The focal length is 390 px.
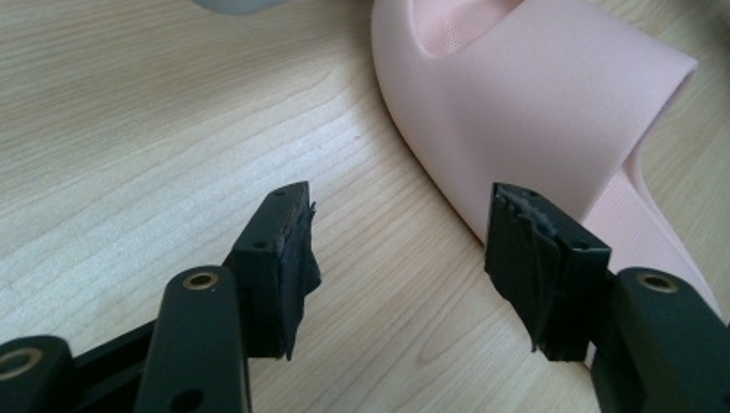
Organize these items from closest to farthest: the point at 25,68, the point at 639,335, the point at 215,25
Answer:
the point at 639,335 → the point at 25,68 → the point at 215,25

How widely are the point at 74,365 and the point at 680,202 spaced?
33.4cm

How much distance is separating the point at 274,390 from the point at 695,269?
8.65 inches

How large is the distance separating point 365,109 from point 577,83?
0.298 ft

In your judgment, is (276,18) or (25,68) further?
(276,18)

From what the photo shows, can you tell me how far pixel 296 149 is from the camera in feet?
0.557

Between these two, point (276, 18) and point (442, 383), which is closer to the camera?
point (442, 383)

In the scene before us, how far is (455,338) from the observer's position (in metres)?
0.172

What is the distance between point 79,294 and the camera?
0.126 meters

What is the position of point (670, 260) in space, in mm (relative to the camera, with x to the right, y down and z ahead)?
(157, 28, 200)

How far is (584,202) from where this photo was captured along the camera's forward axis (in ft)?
0.487

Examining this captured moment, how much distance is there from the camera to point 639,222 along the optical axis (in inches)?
7.88

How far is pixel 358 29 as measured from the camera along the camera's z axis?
20.3 cm

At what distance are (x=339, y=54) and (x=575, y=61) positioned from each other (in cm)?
10.6

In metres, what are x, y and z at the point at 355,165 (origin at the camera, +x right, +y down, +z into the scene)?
(-0.005, -0.019, 0.179)

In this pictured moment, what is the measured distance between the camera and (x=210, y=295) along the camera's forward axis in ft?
0.221

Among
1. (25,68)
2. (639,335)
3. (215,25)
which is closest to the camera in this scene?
(639,335)

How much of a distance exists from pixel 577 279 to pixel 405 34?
5.22 inches

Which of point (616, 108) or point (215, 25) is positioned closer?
point (616, 108)

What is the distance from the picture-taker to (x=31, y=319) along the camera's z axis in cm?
11.9

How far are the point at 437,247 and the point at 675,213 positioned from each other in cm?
19.1

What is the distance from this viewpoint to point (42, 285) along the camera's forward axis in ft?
0.403

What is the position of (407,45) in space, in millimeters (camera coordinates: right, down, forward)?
(18, -70, 169)
